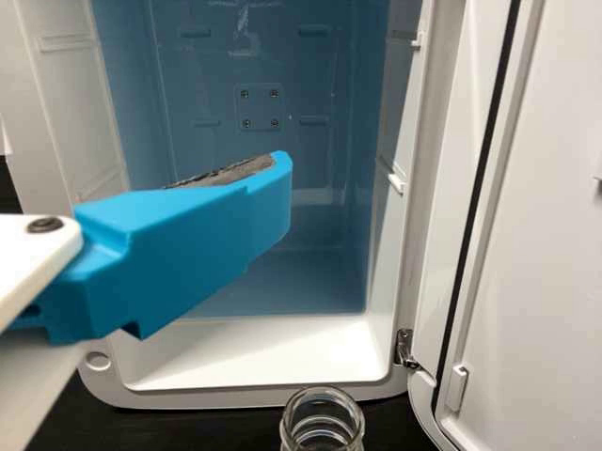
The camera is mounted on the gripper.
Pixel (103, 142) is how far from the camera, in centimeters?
Maybe 31.8 cm.
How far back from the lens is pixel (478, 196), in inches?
I'd say 8.8 in.
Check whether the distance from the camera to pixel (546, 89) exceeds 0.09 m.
Yes.
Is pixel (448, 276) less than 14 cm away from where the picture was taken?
No.
